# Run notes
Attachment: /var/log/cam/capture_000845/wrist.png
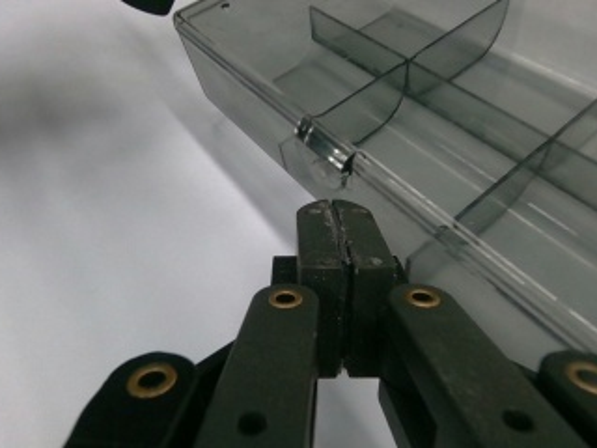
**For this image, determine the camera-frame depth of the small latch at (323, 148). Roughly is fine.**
The depth is 4 in.

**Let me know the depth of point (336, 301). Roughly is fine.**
Its depth is about 3 in.

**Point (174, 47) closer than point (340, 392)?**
no

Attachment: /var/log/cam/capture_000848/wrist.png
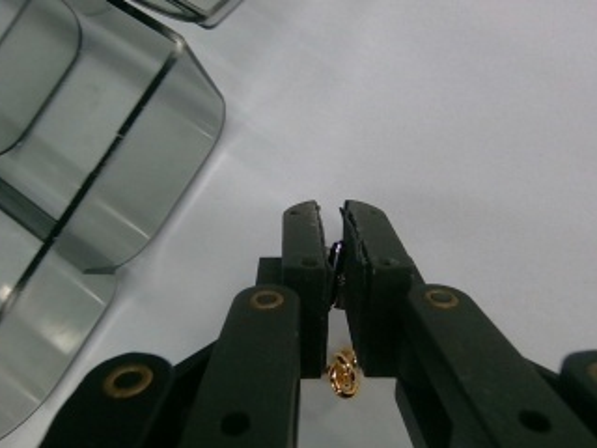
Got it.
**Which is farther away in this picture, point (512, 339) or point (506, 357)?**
Point (512, 339), by depth.

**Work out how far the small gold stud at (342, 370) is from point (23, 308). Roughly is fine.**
approx 3 in

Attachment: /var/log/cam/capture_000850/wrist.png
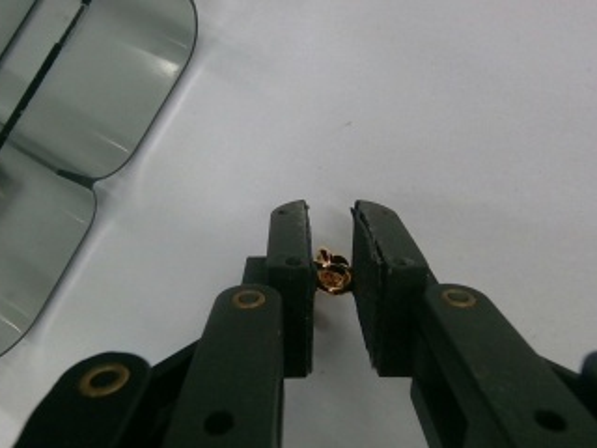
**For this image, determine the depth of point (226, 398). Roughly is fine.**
It's roughly 2 in from the lens.

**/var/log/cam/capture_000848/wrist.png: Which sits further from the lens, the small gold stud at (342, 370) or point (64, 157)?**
Point (64, 157).

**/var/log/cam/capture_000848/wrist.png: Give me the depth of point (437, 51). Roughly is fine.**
Roughly 5 in from the viewpoint.

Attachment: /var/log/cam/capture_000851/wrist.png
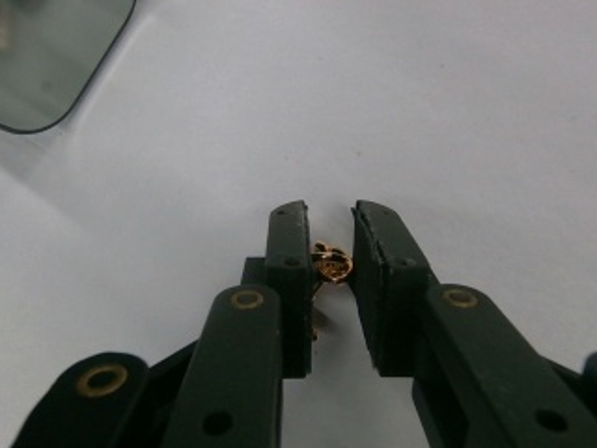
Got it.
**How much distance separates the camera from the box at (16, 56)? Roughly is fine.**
5 in from the camera.

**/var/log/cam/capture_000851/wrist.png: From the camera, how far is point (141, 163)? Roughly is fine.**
5 in from the camera.

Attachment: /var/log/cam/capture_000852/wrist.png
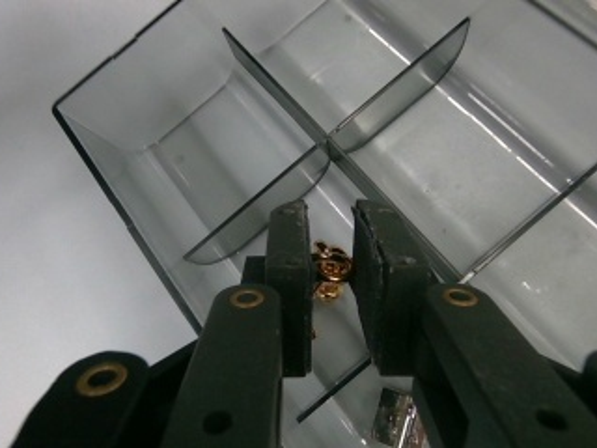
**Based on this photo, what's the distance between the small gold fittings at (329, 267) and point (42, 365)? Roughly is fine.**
roughly 5 in

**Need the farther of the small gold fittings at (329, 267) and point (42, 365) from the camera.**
Point (42, 365) is the farther one.

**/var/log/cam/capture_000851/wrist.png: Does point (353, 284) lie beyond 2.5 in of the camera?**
yes

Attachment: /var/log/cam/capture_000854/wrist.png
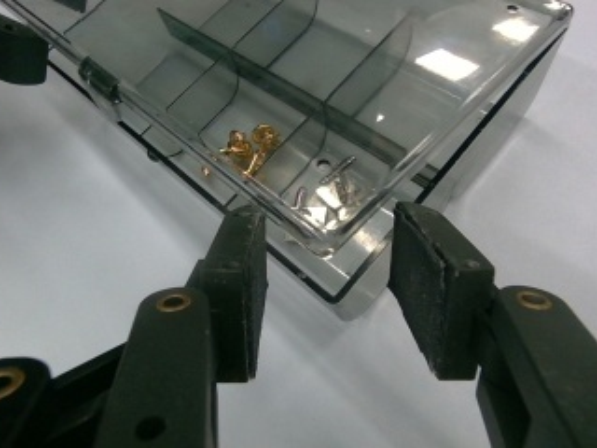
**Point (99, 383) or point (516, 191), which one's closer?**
Point (99, 383) sits closer.

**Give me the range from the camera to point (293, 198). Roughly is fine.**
Approximately 7 in.

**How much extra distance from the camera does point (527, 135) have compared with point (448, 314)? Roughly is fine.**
Close to 4 in.

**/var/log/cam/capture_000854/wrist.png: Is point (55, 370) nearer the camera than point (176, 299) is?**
no

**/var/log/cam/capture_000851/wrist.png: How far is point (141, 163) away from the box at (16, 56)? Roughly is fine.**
approx 2 in

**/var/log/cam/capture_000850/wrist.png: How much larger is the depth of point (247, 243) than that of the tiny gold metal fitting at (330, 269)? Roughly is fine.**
I'd say 1 in.

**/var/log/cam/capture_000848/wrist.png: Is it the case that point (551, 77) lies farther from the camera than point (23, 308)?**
yes

